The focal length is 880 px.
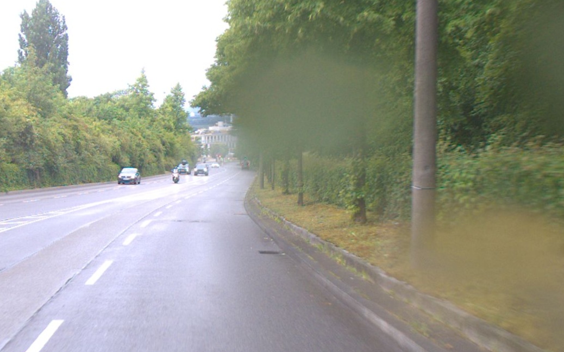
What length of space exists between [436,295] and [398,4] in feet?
27.9

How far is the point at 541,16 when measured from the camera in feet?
56.3

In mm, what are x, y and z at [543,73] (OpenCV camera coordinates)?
(5075, -1923, 17621)

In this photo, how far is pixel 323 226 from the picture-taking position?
60.0 feet

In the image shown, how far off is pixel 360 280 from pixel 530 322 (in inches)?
179

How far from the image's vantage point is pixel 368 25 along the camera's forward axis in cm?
1564

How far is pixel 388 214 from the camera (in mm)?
18537

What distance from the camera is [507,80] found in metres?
18.6

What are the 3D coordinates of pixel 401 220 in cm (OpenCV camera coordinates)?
(226, 81, 1698)

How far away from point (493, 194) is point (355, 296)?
2448 millimetres

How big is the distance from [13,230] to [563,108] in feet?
42.9

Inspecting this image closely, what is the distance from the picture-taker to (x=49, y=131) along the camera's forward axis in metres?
61.1

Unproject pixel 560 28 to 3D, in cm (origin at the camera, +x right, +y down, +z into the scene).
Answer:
(504, -256, 1645)

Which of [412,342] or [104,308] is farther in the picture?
[104,308]

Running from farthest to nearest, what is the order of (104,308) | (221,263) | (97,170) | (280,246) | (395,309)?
(97,170) > (280,246) > (221,263) > (104,308) > (395,309)

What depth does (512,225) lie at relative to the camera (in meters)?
11.3

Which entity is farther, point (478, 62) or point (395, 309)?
point (478, 62)

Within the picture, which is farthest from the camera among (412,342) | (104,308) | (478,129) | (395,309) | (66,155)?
(66,155)

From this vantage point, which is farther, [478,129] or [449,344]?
[478,129]

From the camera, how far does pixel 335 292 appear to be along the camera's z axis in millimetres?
11246

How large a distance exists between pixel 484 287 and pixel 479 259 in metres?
2.11

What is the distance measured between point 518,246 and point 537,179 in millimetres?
957

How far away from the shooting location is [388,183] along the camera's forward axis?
59.4 ft
